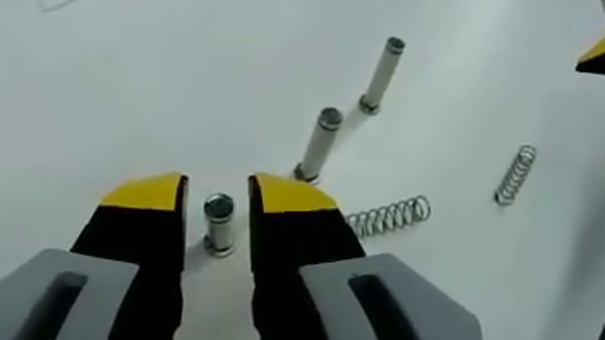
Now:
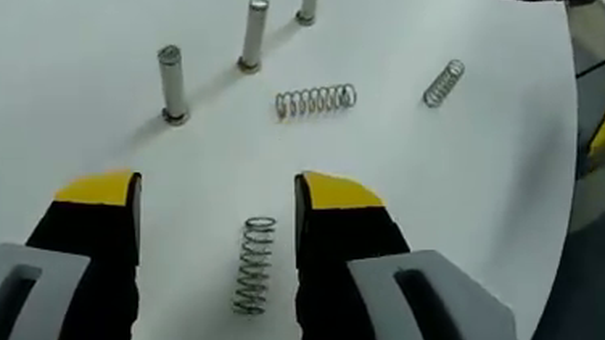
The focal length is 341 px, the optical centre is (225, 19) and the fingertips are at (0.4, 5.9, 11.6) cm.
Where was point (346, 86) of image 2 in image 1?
[418, 198]
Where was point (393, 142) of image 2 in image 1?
[462, 253]
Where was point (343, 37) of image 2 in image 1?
[407, 120]
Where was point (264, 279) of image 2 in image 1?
out of view
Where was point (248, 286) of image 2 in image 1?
out of view
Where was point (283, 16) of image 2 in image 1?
[343, 101]
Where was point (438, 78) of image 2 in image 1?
[509, 170]
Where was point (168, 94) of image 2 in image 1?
[212, 233]
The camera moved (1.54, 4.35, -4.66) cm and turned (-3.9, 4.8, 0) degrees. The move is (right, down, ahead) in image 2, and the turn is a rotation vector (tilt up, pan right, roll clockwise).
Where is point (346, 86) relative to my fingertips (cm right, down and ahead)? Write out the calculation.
In image 1: (418, 198)
Lens distortion: too large to triangulate
Depth ≈ 21.2 cm
Right of the camera ≈ 8.0 cm
Down from the camera ≈ 4.4 cm
Offset = (right, down, depth) − fingertips = (8.0, 4.4, 21.2) − (0.4, 5.9, 11.6) = (7.6, -1.5, 9.6) cm
Between the fingers? no
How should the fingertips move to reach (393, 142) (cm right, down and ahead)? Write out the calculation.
In image 1: (462, 253)
Lens distortion: too large to triangulate
Depth ≈ 19.1 cm
Right of the camera ≈ 10.9 cm
Down from the camera ≈ 7.9 cm
Offset = (right, down, depth) − fingertips = (10.9, 7.9, 19.1) − (0.4, 5.9, 11.6) = (10.5, 2.0, 7.5) cm
Between the fingers? no
